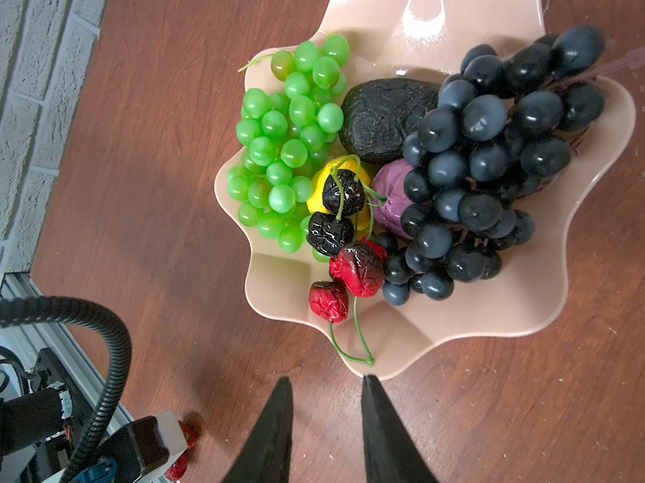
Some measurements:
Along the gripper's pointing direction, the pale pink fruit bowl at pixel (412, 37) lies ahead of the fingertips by 178 millimetres.
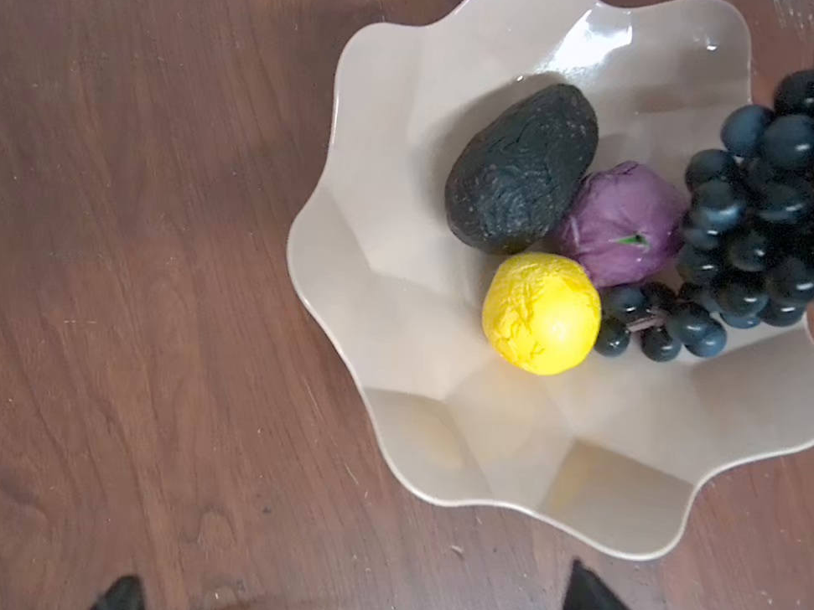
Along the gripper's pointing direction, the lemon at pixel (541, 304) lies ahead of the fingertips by 160 millimetres.
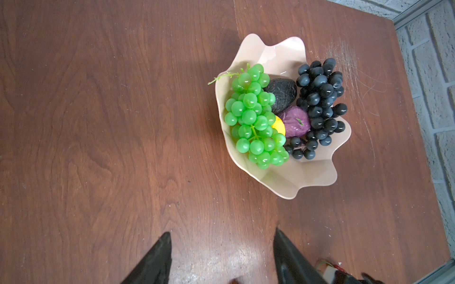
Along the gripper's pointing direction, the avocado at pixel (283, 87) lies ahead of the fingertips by 208 millimetres.
